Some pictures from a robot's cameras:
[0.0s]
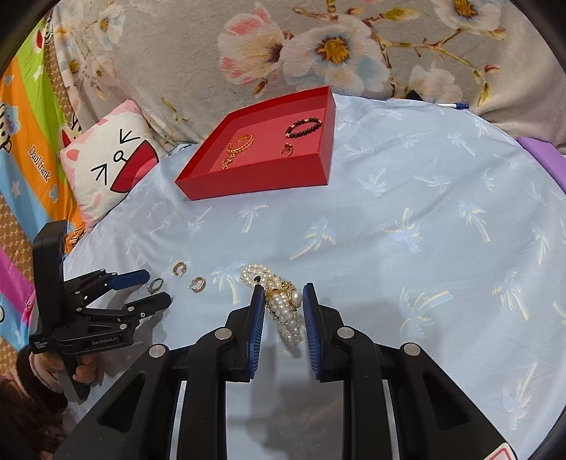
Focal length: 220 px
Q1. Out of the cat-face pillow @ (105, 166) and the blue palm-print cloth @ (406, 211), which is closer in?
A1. the blue palm-print cloth

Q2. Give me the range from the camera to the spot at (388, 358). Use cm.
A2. 6.8 centimeters

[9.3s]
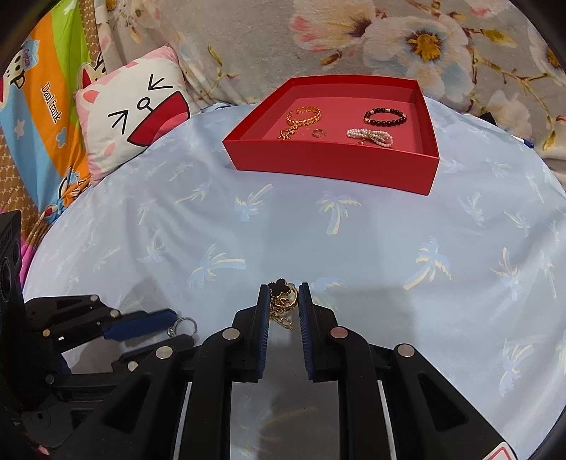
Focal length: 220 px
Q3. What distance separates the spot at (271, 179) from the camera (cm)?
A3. 24.9 centimeters

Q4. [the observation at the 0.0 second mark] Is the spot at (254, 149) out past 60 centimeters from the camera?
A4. no

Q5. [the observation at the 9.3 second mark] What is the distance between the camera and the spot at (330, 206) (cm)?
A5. 20.2 centimeters

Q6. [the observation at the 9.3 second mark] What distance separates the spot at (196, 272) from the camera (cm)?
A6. 17.7 centimeters

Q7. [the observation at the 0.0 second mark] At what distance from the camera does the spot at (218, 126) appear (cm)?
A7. 41.4 centimeters

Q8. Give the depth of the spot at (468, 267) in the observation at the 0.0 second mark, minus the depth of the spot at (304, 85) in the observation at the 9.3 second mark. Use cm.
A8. -21.6 centimeters

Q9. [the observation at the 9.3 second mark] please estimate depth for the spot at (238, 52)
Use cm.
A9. 37.0 centimeters

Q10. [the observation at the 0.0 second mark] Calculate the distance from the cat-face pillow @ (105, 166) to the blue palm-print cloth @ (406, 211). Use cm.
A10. 74.3 centimeters

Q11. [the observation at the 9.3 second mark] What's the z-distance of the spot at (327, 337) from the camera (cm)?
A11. 7.6 centimeters

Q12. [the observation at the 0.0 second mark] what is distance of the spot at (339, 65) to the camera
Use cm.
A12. 33.7 centimeters

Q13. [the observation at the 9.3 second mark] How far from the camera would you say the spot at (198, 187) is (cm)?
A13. 26.9 centimeters

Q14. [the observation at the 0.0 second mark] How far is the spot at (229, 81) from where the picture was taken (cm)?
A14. 42.3 centimeters

